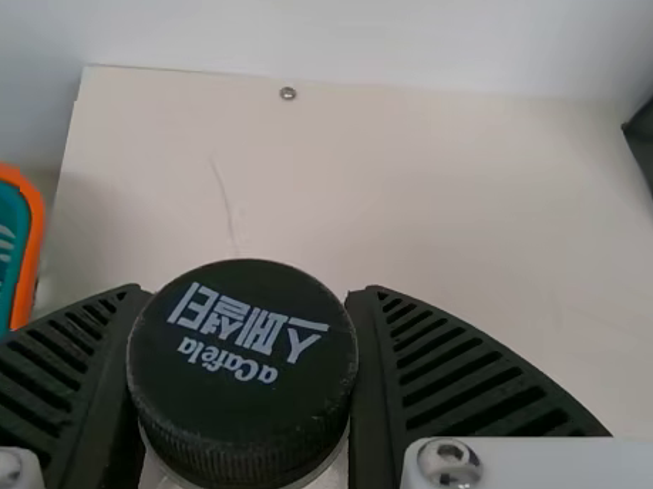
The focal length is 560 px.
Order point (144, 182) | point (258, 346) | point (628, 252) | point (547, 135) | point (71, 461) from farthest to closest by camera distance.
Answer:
1. point (547, 135)
2. point (628, 252)
3. point (144, 182)
4. point (258, 346)
5. point (71, 461)

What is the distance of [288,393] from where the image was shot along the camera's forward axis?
3.56 inches

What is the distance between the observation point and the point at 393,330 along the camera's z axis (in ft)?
0.35

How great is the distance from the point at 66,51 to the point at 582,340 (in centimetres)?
45.1

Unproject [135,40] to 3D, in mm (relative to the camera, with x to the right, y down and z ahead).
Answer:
(-152, -163, 434)

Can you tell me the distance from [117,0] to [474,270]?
33.2cm

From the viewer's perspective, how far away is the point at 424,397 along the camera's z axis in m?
0.09

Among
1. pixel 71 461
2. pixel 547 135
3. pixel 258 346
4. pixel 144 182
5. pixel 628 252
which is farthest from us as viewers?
pixel 547 135

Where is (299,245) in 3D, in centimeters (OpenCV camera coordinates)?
(-2.0, 0.1, 39.6)

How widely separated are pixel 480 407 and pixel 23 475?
0.209 feet

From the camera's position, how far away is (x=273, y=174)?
42.4 centimetres

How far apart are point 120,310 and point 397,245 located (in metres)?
0.32

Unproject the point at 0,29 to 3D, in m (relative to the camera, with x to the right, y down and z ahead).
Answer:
(-0.253, -0.168, 0.415)

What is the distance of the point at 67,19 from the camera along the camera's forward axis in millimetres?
414

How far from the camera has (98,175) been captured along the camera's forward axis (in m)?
0.40

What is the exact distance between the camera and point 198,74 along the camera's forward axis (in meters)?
0.46

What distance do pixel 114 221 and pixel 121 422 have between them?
0.32 m

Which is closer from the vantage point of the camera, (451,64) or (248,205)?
(248,205)

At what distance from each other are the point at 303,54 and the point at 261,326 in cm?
39.8

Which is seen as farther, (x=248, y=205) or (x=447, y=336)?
(x=248, y=205)

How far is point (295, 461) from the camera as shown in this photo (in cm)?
9.2

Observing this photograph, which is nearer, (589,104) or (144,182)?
(144,182)

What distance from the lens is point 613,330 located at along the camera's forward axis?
0.41 m
